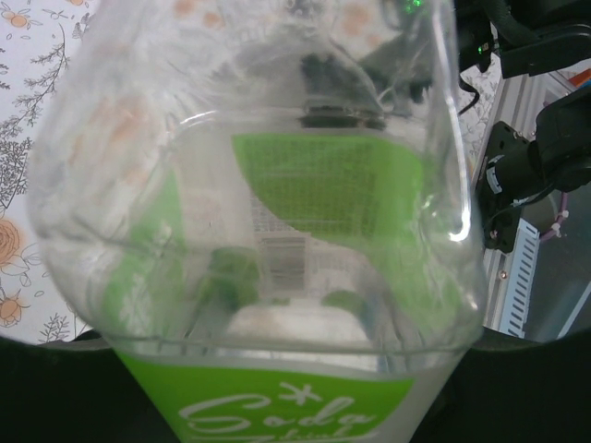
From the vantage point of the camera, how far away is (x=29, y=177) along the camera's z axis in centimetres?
29.9

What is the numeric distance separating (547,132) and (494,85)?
208 millimetres

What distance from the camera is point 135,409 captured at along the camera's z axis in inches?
1.98

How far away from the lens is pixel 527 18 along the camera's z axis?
0.250 meters

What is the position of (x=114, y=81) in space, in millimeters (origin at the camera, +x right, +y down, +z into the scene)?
(-179, -142, 363)

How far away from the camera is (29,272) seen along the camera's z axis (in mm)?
275

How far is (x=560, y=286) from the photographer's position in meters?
0.480

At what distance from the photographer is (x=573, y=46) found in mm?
243

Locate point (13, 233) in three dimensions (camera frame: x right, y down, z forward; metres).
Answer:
(-0.218, 0.009, 0.279)

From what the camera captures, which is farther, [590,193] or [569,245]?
[590,193]

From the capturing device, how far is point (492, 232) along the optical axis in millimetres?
448

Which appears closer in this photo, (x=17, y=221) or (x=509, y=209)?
(x=17, y=221)

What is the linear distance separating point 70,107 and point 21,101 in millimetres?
39

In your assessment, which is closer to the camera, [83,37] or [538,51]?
[538,51]

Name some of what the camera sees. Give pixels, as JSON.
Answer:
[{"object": "see-through green bottle", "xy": [314, 185]}]

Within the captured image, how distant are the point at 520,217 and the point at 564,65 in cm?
28.2

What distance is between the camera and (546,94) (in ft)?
1.996

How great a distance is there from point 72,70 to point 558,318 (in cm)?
62.6
